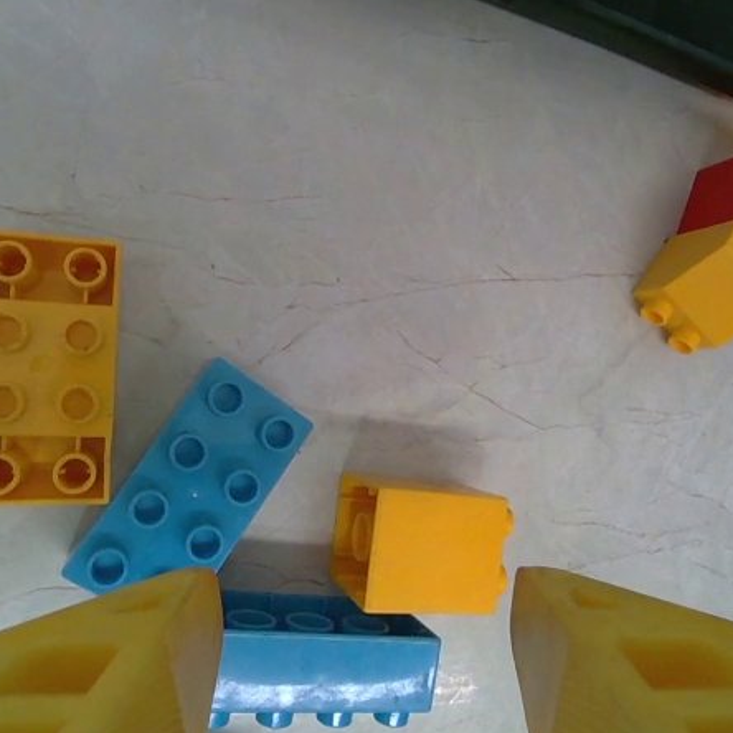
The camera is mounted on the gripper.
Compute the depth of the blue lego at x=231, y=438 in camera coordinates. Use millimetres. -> Estimated at 166mm.
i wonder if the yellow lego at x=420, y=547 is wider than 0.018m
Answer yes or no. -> Yes
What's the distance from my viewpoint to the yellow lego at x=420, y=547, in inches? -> Somewhere near 6.6in.
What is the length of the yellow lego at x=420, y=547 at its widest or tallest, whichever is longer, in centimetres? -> Looks like 4.9cm.
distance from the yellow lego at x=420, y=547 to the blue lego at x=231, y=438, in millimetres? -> Around 56mm, point to point.
